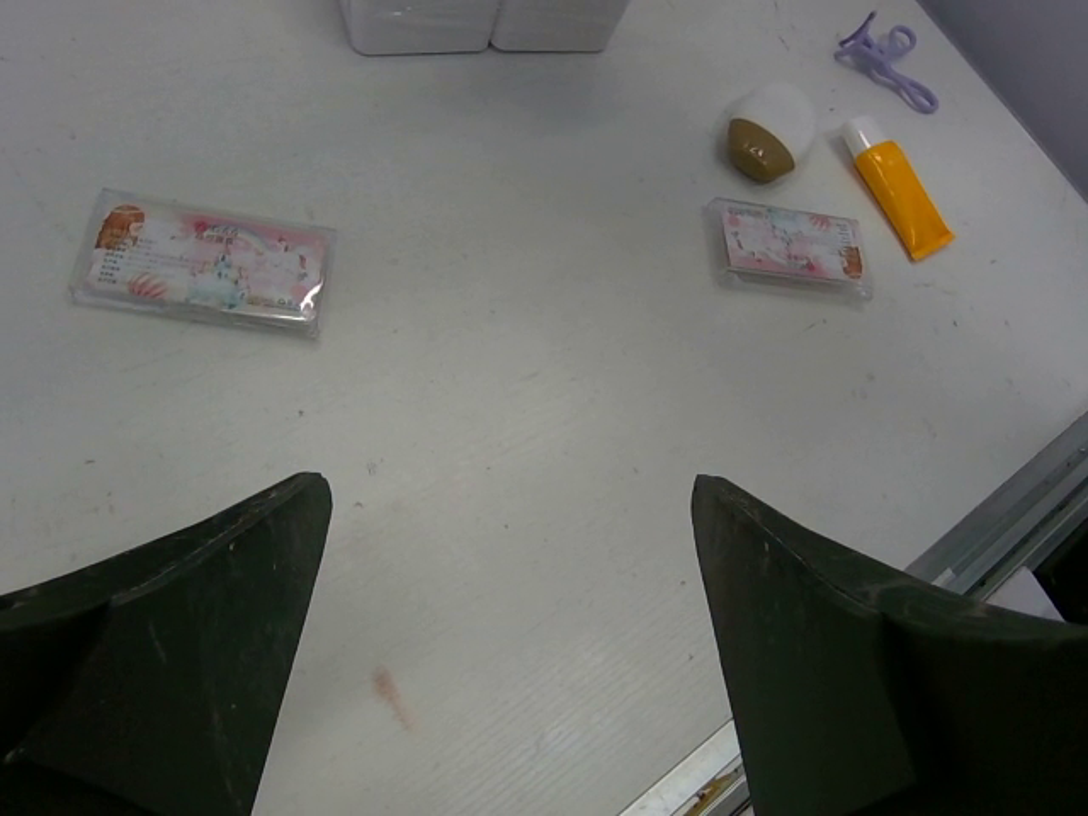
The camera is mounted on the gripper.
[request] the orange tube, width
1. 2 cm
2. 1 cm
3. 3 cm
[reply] 3
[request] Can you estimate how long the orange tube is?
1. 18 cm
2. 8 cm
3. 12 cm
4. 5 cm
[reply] 3
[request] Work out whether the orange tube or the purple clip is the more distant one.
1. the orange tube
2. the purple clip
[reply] 2
